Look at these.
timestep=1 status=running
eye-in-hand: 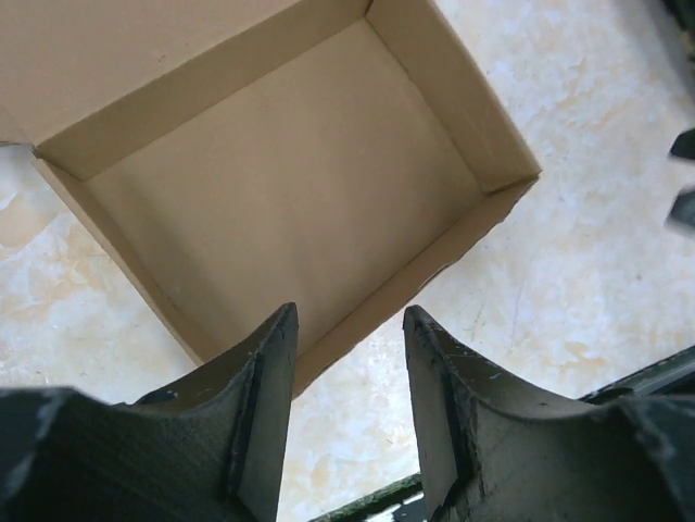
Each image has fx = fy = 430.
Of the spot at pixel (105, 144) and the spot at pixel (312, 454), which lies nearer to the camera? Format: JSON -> {"value": "spot at pixel (105, 144)"}
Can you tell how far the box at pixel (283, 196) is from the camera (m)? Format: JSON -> {"value_m": 0.307}
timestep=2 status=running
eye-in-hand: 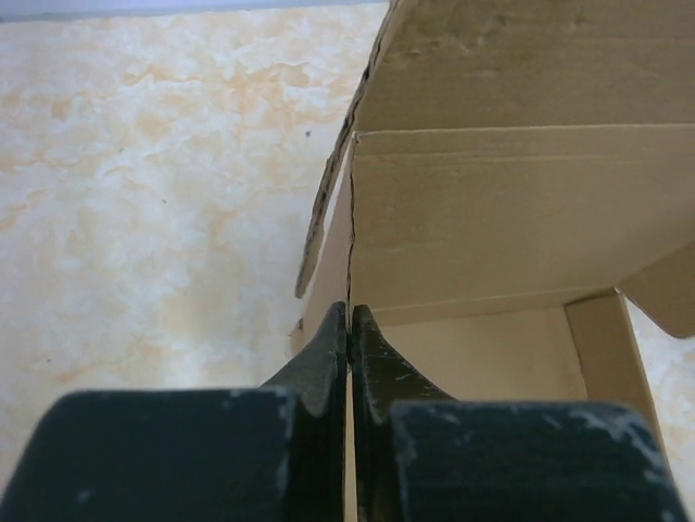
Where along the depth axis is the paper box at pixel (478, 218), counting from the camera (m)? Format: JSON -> {"value_m": 0.197}
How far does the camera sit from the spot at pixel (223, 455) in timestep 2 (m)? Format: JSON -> {"value_m": 0.031}
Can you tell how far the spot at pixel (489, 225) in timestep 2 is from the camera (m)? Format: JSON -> {"value_m": 0.206}
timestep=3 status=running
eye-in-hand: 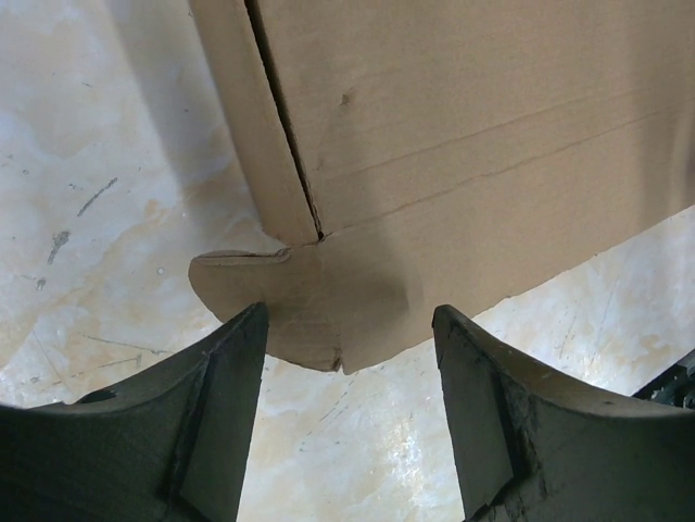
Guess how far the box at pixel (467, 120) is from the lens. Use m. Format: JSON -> {"value_m": 0.148}
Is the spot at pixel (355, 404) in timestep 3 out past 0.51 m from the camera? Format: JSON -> {"value": false}
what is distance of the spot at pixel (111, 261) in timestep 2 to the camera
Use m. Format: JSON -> {"value_m": 0.329}
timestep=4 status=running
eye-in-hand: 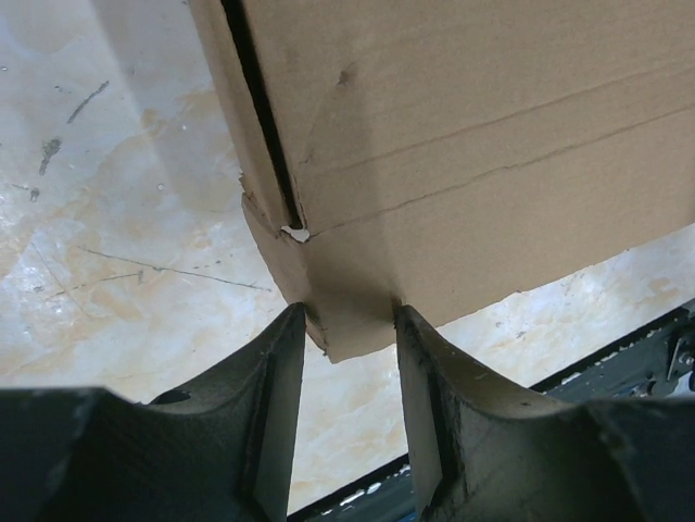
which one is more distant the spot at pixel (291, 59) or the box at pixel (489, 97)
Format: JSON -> {"value": "box at pixel (489, 97)"}
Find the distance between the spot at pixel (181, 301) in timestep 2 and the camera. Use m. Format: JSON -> {"value_m": 0.331}
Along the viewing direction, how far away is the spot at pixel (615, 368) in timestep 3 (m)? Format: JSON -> {"value_m": 0.340}
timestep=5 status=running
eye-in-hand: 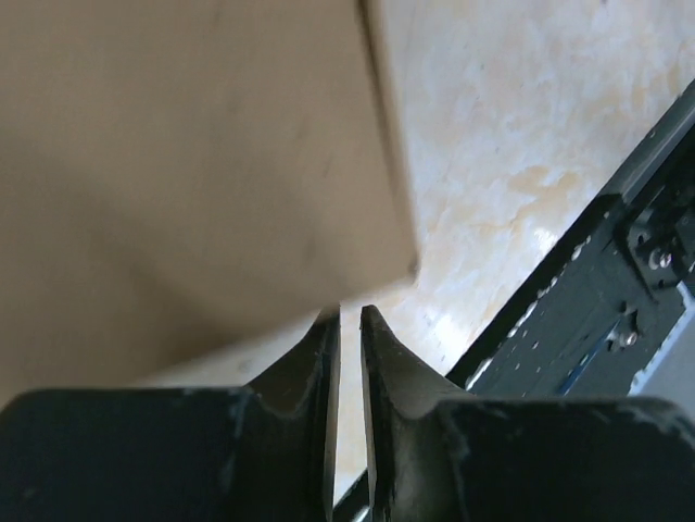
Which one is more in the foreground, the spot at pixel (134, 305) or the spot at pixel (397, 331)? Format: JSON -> {"value": "spot at pixel (134, 305)"}
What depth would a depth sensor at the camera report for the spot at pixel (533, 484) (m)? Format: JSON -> {"value_m": 0.030}
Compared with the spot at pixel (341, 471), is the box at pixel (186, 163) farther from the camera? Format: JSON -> {"value": false}
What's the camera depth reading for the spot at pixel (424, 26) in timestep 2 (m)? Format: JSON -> {"value_m": 0.102}
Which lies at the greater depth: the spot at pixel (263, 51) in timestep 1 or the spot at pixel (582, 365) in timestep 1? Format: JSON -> {"value": "spot at pixel (582, 365) in timestep 1"}
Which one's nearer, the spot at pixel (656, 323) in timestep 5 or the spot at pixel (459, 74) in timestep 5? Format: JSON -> {"value": "spot at pixel (459, 74) in timestep 5"}
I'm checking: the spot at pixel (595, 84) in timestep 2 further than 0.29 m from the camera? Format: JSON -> {"value": false}
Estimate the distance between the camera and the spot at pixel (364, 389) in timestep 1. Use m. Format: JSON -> {"value_m": 0.316}
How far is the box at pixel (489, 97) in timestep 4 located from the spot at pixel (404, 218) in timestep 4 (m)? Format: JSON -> {"value_m": 0.043}
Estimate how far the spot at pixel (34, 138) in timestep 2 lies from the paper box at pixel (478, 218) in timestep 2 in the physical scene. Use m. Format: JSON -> {"value_m": 0.359}
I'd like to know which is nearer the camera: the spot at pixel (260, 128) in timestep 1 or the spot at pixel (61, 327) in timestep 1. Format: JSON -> {"value": "spot at pixel (61, 327) in timestep 1"}
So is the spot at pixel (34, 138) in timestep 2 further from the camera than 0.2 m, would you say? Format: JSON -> {"value": true}
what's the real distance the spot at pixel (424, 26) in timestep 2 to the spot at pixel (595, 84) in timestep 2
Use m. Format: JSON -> {"value_m": 0.063}
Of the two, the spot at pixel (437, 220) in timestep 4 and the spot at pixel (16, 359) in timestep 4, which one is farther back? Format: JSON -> {"value": "spot at pixel (16, 359) in timestep 4"}
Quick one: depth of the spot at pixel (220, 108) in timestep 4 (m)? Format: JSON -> {"value_m": 0.160}
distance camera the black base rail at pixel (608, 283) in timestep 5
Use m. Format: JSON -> {"value_m": 0.260}
